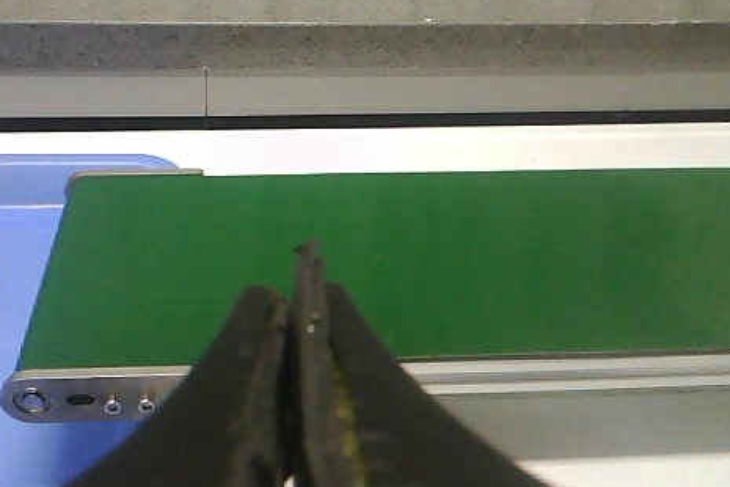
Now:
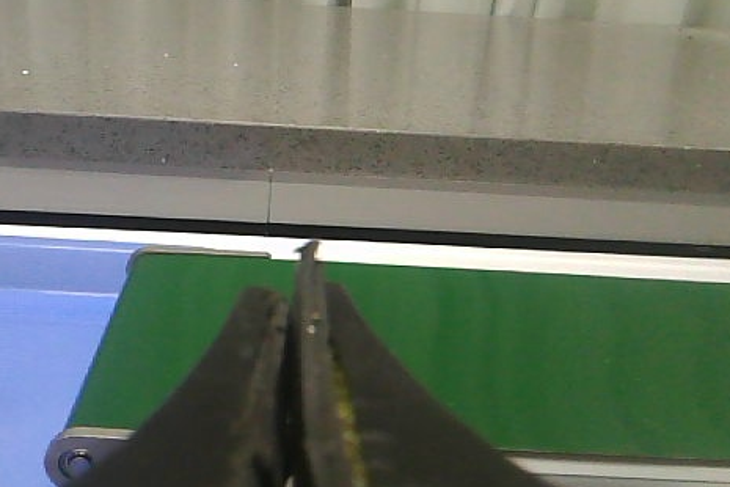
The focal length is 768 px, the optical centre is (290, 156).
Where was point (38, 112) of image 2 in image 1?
out of view
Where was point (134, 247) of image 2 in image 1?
[70, 160]
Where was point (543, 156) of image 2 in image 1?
[470, 39]
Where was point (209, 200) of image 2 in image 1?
[146, 98]
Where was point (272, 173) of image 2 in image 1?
[205, 70]
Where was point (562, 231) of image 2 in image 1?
[489, 108]
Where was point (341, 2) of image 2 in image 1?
out of view
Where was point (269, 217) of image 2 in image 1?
[203, 111]
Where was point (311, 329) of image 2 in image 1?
on the gripper
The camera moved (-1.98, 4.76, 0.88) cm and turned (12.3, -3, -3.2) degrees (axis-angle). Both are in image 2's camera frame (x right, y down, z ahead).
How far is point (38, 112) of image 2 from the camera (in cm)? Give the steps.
In image 1: out of view, so can't triangulate
Estimated depth ≈ 58.5 cm
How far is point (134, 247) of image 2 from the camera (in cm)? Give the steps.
In image 1: (70, 160)
Lens distortion: small
With the camera's turn undone = (70, 160) rotated by (-12.3, 3, 3.2) degrees = (104, 315)
Disparity in y = 315 − 247 = 68 px
Pixels from centre = 315 − 156 = 159 px
Depth = (focal length × move down − pixels from centre × move ahead) / disparity = (768 × 4.76 − 159 × 0.88) / 68 = (3655.68 − 139.92) / 68 = 3515.76 / 68 = 51.7 cm
